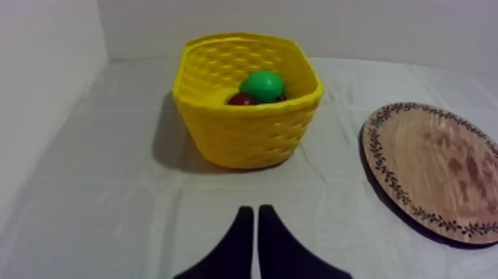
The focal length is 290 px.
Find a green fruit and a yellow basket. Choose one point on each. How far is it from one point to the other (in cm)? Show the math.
Green fruit: at (263, 83), depth ~ 43.6 cm
Yellow basket: at (246, 136), depth ~ 32.3 cm
Difference in the image plane ~ 8.7 cm
Depth difference = 43.6 - 32.3 = 11.3 cm
Total distance = sqrt(difference in the image plane**2 + depth difference**2) = sqrt(8.7**2 + 11.3**2) = 14.3 cm
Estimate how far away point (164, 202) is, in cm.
33.5
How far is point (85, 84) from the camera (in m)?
0.539
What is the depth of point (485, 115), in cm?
48.7
